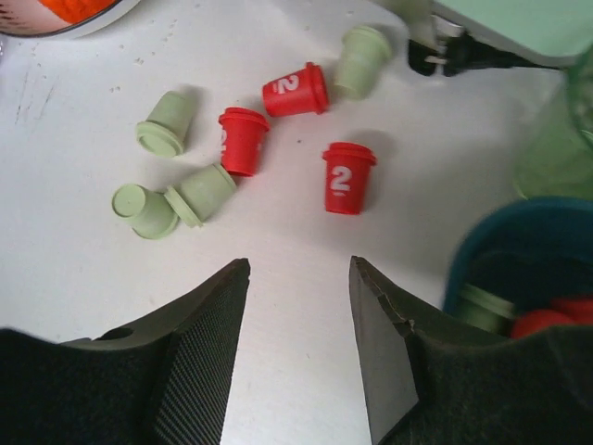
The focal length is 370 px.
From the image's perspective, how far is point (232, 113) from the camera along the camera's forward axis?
0.245 metres

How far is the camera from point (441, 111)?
10.20 inches

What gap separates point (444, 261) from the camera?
0.234 m

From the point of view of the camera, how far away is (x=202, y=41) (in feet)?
0.999

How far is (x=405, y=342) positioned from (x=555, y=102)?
0.550ft

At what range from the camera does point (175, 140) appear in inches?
10.22

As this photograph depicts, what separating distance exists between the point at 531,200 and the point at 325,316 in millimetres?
135

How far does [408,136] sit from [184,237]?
0.177m

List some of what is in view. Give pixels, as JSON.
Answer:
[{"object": "storage basket", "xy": [500, 236]}]

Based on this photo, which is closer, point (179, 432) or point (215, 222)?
point (179, 432)

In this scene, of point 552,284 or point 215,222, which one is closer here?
point 552,284

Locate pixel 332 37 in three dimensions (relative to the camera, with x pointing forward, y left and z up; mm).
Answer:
(286, -26, 148)

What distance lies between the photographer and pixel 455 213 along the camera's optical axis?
0.788 feet

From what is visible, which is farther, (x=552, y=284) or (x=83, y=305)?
(x=83, y=305)

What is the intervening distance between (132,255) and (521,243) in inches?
10.30

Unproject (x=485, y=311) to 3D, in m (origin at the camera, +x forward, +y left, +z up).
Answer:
(0.194, -0.100, -0.046)

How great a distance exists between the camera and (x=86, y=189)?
0.289 m

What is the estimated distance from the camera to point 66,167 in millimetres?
297
